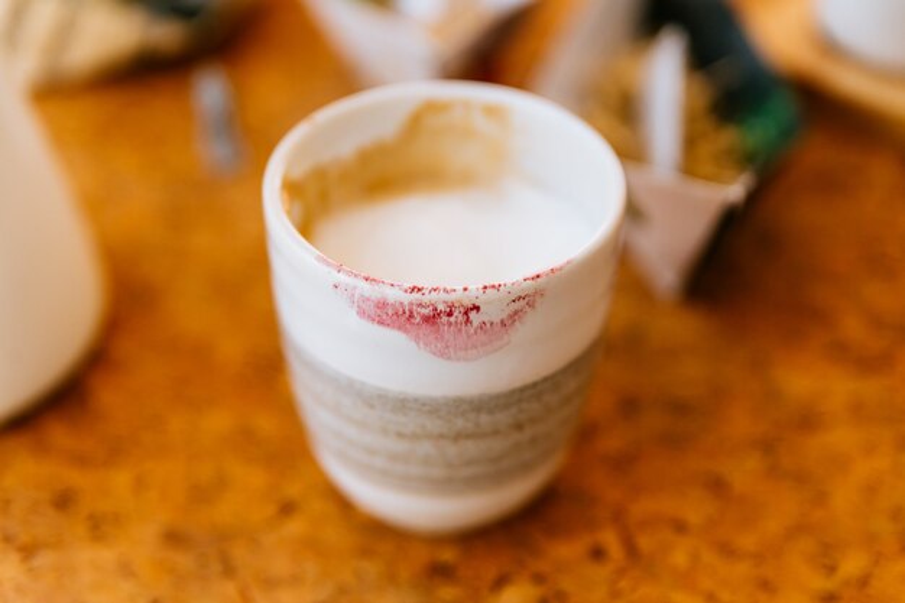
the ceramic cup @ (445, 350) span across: 7 cm
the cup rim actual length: 8 cm
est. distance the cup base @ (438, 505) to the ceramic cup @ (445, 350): 5 cm
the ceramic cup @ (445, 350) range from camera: 33 cm
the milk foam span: 7 cm
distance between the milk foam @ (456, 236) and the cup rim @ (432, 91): 4 cm
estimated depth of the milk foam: 38 cm
